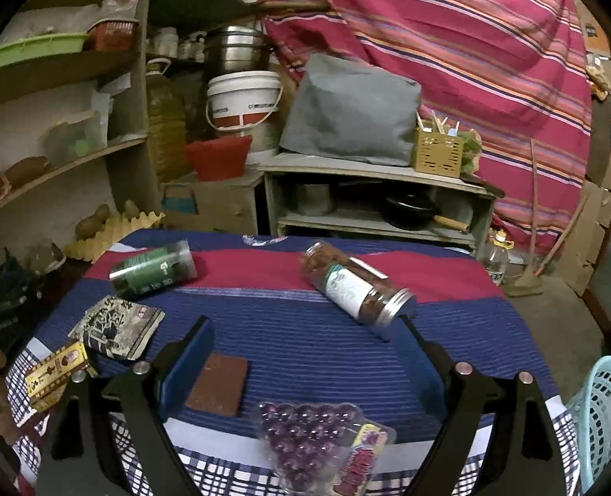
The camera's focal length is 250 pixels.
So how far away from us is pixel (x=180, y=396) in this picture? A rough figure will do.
roughly 7 cm
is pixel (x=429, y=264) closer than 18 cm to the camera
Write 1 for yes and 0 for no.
0
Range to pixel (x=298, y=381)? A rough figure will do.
roughly 21 cm
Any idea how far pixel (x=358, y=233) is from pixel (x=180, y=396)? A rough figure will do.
roughly 80 cm
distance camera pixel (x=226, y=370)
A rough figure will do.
roughly 20 cm
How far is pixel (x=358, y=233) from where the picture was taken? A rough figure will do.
roughly 83 cm
